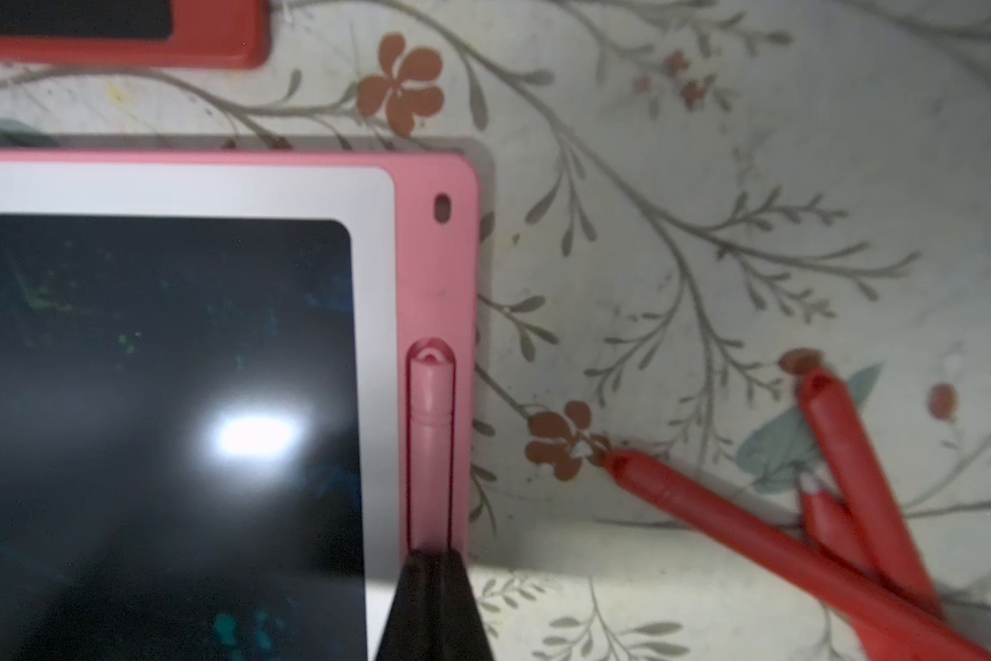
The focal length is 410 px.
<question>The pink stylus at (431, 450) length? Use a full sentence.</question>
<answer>The real-world length of the pink stylus at (431, 450) comes to approximately 4.6 cm.</answer>
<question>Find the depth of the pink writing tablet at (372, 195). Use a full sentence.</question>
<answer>In this image, the depth of the pink writing tablet at (372, 195) is roughly 7.6 cm.</answer>
